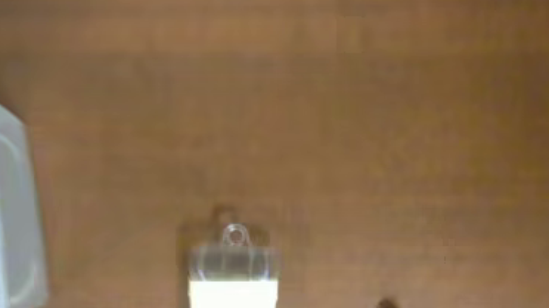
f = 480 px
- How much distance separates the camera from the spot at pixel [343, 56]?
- 17.3 inches
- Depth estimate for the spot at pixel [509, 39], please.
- 17.6 inches
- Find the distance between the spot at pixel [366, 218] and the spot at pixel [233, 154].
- 5.0 inches
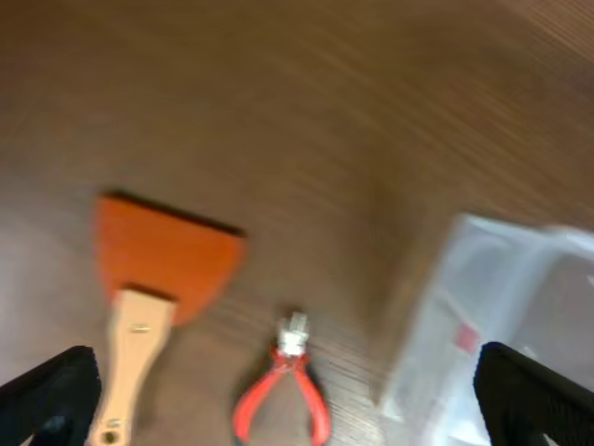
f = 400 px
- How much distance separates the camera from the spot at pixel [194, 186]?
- 10.2 inches
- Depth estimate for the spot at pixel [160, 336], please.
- 10.4 inches
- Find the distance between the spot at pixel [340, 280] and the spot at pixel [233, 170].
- 4.1 inches
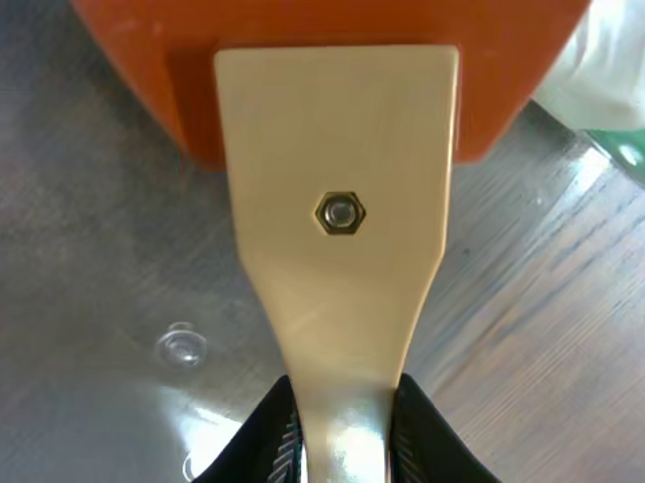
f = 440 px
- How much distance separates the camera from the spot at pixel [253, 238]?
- 2.6 inches
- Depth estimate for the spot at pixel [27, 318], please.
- 4.3 inches
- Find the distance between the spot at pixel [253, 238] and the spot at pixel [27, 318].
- 3.1 inches
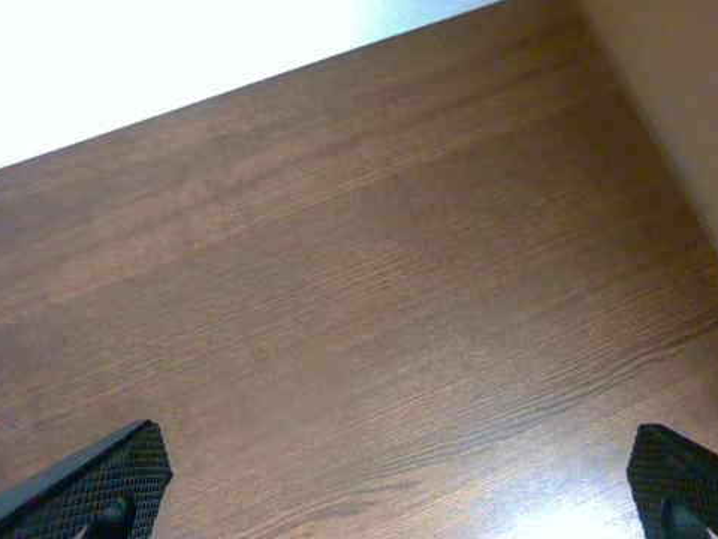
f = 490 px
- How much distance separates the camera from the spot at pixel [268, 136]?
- 19.5 inches
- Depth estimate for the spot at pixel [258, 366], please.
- 17.5 inches
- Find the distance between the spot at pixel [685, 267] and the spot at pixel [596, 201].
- 4.4 inches
